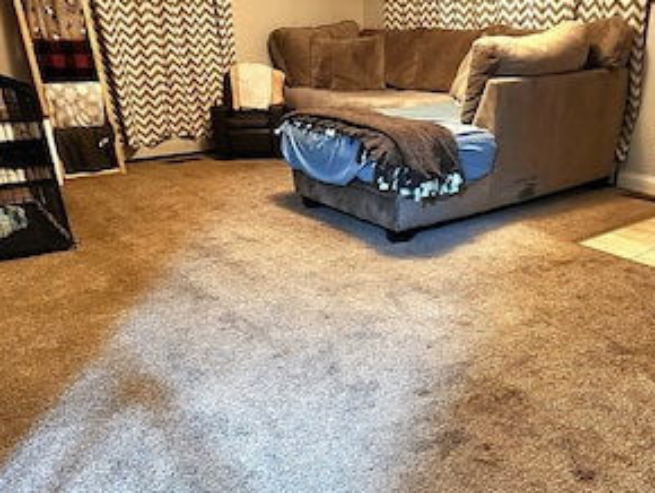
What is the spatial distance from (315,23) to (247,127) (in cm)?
129

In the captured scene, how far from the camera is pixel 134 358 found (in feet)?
6.44

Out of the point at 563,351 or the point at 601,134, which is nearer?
the point at 563,351

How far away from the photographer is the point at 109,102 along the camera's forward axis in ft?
14.9

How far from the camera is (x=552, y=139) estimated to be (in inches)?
124

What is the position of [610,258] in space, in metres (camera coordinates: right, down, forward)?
(1.31, 0.06, 2.52)

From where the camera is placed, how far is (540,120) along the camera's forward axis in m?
3.06

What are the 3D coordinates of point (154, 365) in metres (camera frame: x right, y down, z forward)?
(-0.52, 0.39, 1.91)

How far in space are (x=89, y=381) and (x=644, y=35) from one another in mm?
3404

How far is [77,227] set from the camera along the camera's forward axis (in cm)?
334

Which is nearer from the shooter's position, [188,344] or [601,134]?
[188,344]

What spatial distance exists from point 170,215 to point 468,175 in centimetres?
167

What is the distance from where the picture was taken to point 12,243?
2920 millimetres

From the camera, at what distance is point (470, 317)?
81.3 inches

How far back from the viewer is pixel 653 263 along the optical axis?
2442 mm

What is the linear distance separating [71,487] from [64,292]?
4.07 ft

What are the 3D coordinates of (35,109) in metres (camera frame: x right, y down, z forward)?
(-1.24, -0.57, 2.85)

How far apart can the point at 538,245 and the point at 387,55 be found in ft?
8.27

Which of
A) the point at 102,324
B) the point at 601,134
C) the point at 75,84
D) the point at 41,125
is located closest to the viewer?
the point at 102,324

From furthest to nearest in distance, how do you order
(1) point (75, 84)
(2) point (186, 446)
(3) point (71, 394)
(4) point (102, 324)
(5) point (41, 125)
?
(1) point (75, 84), (5) point (41, 125), (4) point (102, 324), (3) point (71, 394), (2) point (186, 446)

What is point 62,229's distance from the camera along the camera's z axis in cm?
303

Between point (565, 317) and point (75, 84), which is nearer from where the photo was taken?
point (565, 317)

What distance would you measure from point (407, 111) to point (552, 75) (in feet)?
2.69
